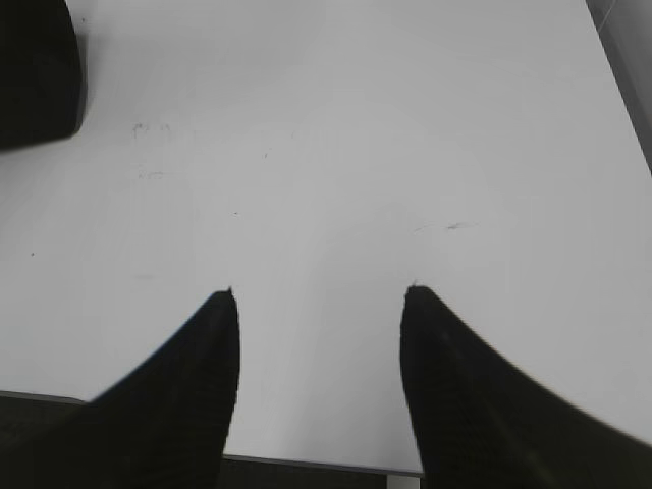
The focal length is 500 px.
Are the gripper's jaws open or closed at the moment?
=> The gripper is open, with a clear gap between its two fingers.
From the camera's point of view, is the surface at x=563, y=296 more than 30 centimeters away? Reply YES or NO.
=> YES
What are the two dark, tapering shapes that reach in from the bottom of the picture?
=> the gripper's fingers
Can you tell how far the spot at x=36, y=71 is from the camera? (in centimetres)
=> roughly 40.0 centimeters
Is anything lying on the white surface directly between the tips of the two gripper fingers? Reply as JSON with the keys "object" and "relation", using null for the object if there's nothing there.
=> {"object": null, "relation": "between the gripper fingertips"}
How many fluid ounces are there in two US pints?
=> Two US pints equal 32 US fluid ounces.
